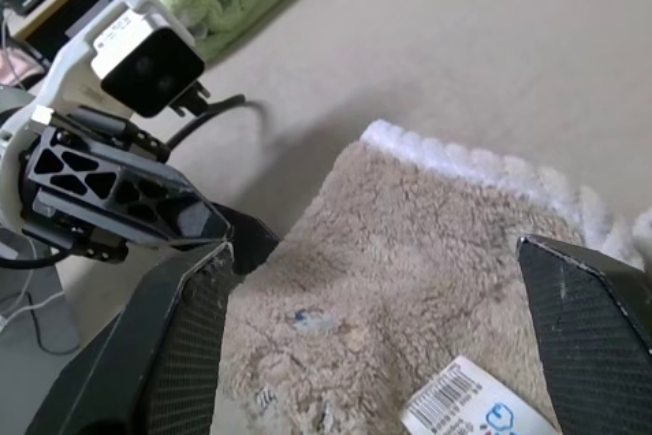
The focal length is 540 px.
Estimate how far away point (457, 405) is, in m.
0.145
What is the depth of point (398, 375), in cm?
16.0
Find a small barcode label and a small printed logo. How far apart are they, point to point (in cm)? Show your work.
Small barcode label: pixel (440, 401), depth ≈ 14.9 cm
Small printed logo: pixel (499, 419), depth ≈ 13.8 cm
Difference in the image plane ≈ 1.3 cm
Depth difference = 14.9 - 13.8 = 1.1 cm
Total distance = √(difference in the image plane² + depth difference²) = √(1.3² + 1.1²) = 1.7 cm
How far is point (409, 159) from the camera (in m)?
0.216
